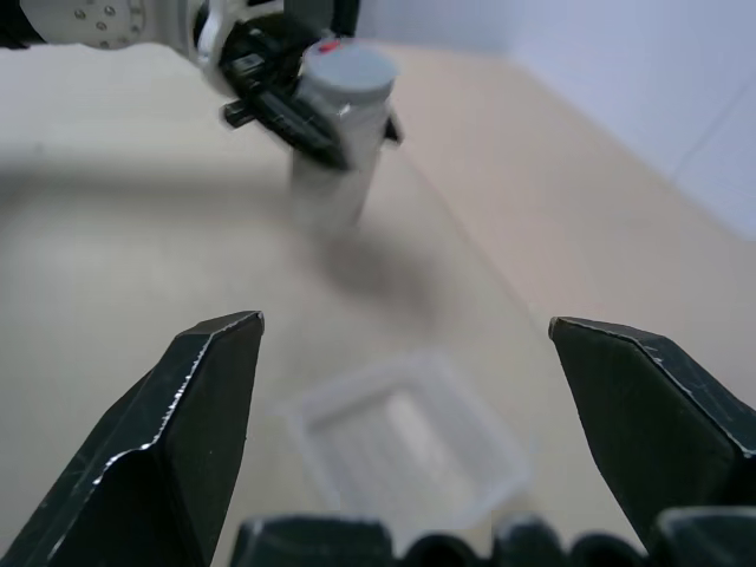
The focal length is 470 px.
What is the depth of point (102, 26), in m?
0.280
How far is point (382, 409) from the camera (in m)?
0.287
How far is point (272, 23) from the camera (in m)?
0.272
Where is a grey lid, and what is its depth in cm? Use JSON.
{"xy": [350, 71], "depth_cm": 25.4}
